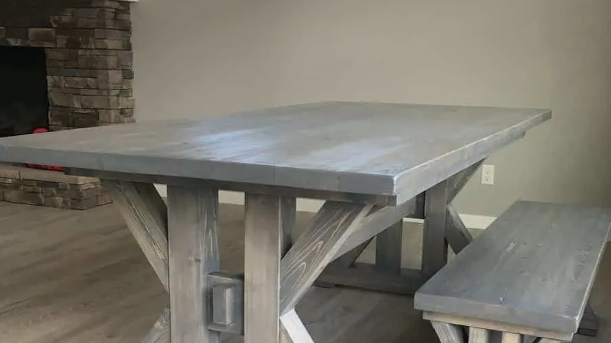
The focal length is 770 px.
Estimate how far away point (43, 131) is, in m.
4.973
